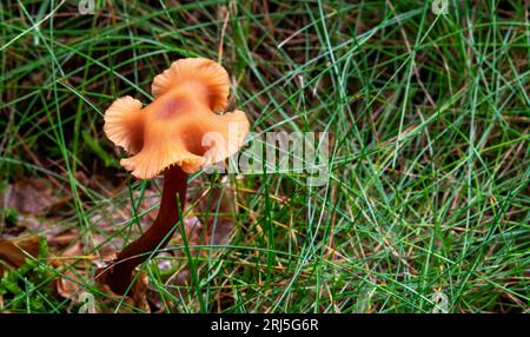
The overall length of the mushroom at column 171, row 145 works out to 3 inches.
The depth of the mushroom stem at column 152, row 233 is 13 inches.
